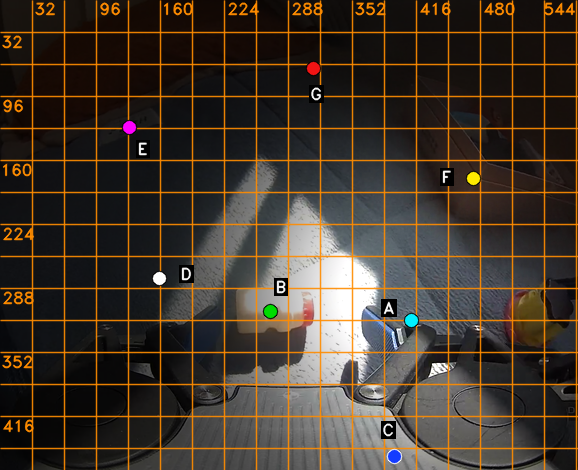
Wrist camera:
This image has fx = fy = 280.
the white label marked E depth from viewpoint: 29.8cm
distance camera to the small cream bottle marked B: 12.8cm
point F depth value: 19.8cm
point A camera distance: 16.8cm
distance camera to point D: 17.1cm
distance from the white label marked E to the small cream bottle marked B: 31.1cm
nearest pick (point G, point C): point C
